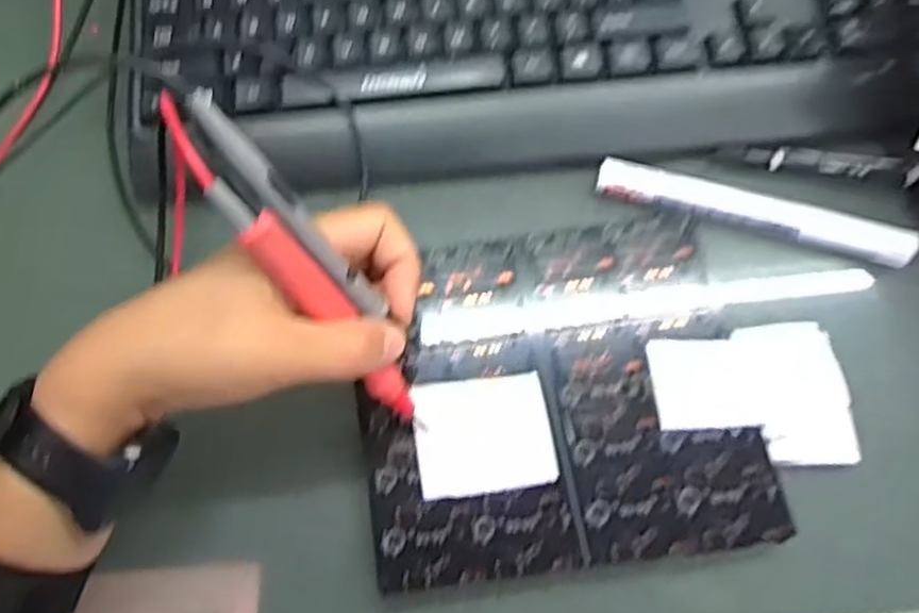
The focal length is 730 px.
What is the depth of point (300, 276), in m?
0.268
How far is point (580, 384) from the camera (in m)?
0.319
